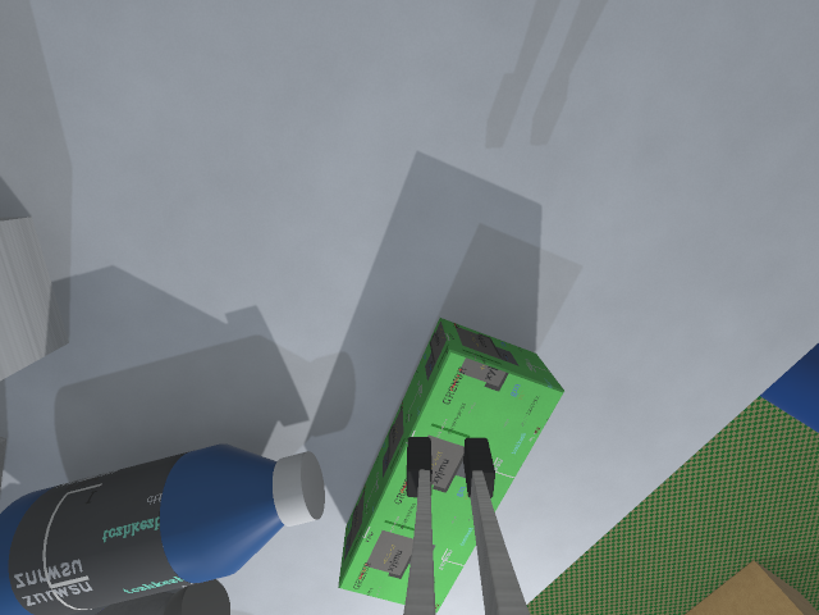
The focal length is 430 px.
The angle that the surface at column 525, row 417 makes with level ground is 0 degrees.
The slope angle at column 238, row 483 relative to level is 65 degrees.
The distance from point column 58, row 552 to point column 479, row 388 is 18.5 centimeters.
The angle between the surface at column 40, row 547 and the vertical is 49 degrees.
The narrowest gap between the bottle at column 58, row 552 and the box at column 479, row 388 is 2.0 centimeters.
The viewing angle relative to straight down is 19 degrees.
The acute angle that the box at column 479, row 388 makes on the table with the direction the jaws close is 68 degrees.
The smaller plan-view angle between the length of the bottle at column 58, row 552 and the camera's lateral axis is 15 degrees.
